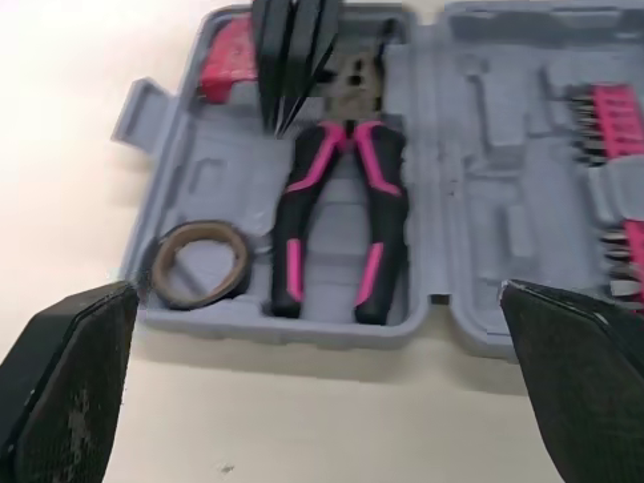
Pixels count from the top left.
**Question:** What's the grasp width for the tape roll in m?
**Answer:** 0.042m

